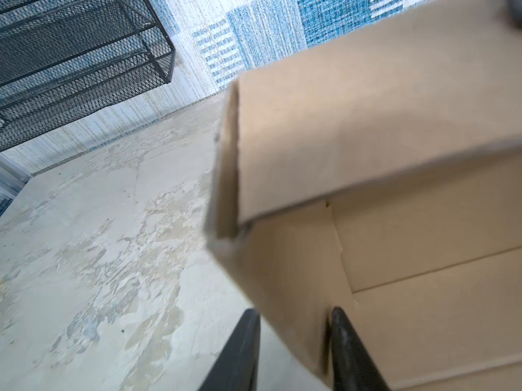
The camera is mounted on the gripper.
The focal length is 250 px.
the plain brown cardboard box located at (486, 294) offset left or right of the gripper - 108 millimetres right
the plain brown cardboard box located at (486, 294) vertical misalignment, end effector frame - 27 millimetres down
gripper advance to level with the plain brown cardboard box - 34 millimetres
